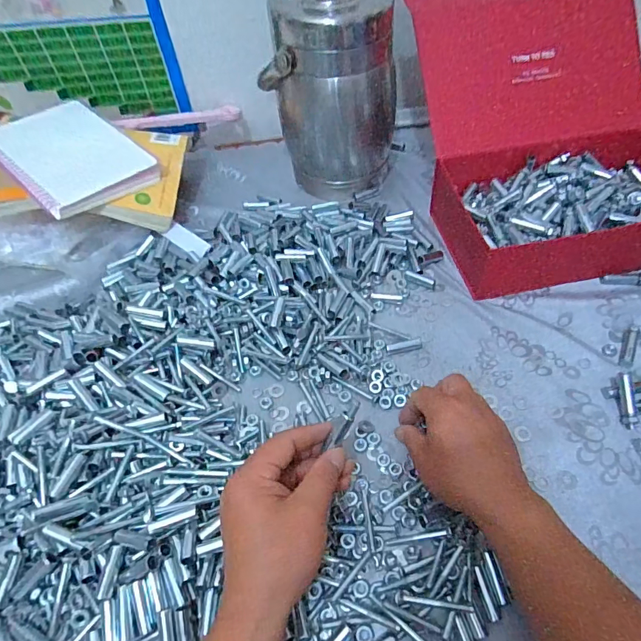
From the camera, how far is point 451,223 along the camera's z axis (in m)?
0.582

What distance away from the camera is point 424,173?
0.684 m

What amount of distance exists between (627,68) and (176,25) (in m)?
0.626

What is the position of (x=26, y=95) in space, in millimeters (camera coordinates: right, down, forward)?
(-437, -329, 713)

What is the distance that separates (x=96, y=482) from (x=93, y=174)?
404 millimetres

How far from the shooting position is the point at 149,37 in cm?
68.1

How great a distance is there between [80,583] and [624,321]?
586 millimetres

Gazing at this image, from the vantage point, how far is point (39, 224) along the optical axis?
62.1 centimetres

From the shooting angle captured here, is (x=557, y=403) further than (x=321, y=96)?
No

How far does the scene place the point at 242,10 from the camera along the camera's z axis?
0.669m

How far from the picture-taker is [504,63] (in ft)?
1.864

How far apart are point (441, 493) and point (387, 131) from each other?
0.510m

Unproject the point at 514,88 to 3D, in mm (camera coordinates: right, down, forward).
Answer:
(256, -298, 573)

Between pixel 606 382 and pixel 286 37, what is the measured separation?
527 millimetres

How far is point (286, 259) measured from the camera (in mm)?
533

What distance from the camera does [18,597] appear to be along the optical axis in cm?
32.4

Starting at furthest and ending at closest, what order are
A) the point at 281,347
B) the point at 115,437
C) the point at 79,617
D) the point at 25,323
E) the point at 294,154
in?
the point at 294,154, the point at 25,323, the point at 281,347, the point at 115,437, the point at 79,617

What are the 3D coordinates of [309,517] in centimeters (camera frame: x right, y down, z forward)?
(-0.6, 13.0, 26.2)

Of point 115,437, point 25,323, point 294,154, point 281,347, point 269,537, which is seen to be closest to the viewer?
point 269,537

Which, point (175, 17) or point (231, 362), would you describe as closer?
point (231, 362)

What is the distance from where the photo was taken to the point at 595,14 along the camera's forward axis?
56.5 cm

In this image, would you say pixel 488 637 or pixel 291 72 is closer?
pixel 488 637

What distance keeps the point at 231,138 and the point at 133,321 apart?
0.454 metres
